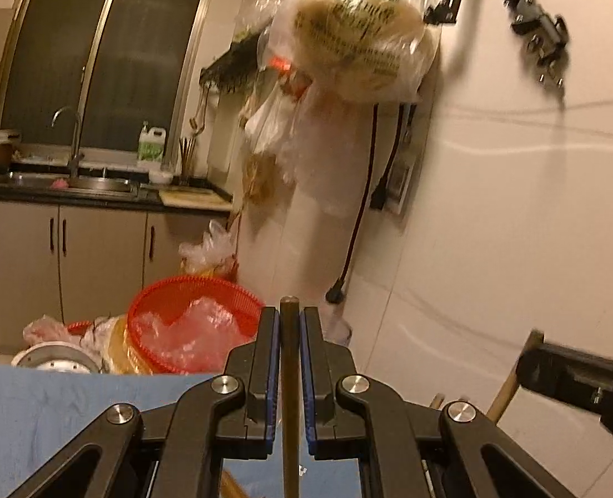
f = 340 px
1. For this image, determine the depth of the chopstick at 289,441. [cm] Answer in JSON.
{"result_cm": 12.4}
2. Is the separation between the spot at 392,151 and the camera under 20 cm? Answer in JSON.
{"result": false}
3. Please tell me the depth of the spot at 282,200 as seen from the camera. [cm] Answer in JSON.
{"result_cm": 93.7}
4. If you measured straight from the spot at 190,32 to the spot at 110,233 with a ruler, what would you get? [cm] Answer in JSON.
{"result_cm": 124.5}
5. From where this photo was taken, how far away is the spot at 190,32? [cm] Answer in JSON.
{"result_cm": 156.6}
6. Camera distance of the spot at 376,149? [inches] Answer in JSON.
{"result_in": 22.9}
